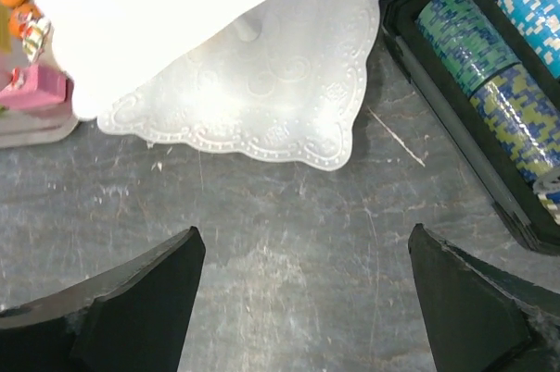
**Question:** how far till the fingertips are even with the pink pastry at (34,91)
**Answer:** That'd be 242 millimeters.

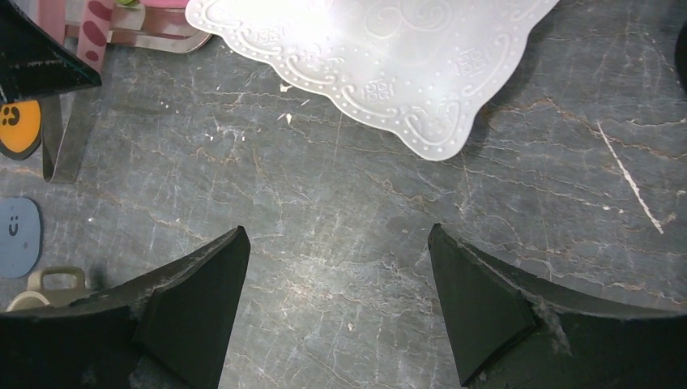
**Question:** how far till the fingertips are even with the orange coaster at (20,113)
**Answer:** That'd be 226 millimeters.

